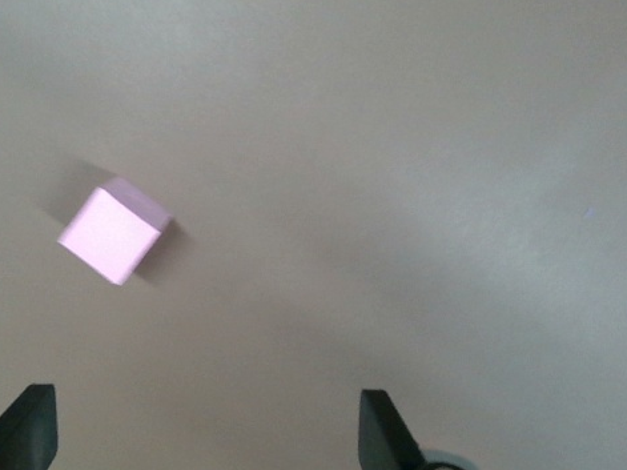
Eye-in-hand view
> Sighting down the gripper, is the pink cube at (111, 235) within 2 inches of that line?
no
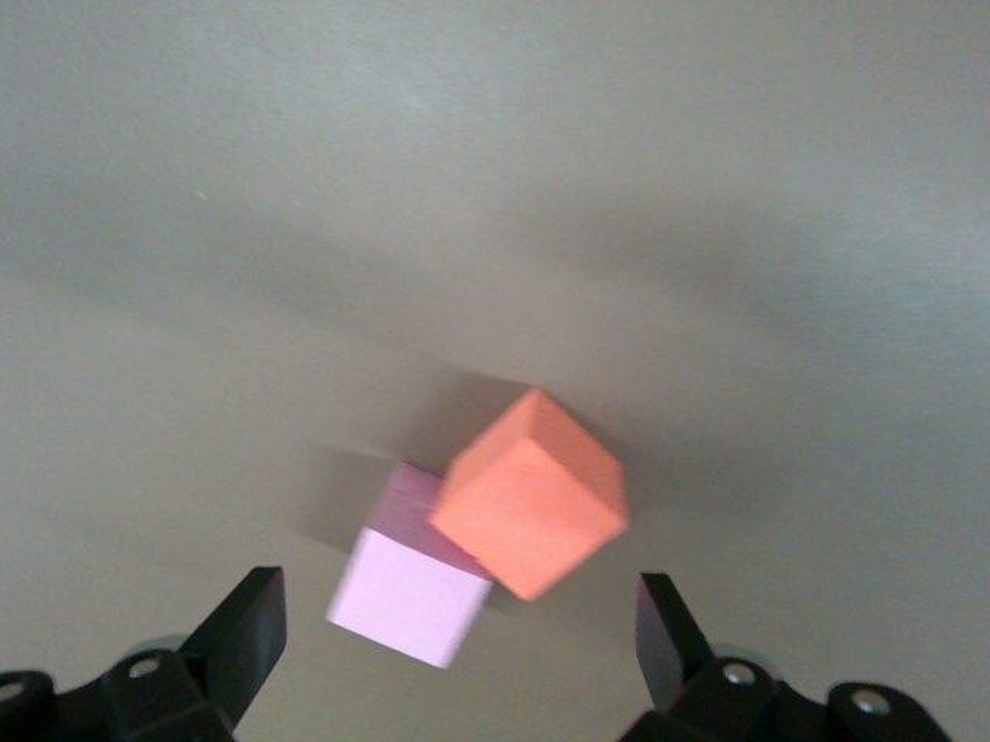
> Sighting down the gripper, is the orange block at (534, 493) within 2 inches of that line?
yes
